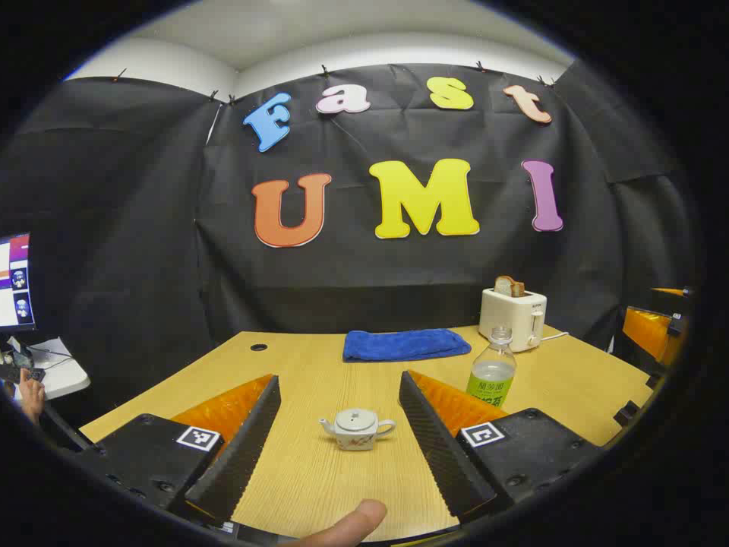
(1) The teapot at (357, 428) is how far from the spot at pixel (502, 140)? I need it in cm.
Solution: I'd say 100.3 centimetres.
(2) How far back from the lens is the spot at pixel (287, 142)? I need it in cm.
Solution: I'd say 79.4 centimetres.
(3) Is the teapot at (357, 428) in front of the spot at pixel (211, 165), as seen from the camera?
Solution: yes
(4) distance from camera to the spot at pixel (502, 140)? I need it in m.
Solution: Its depth is about 0.640 metres.
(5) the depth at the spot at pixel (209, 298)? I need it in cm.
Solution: Maybe 79.1 centimetres.
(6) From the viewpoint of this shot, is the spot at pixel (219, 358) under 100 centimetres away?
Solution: yes
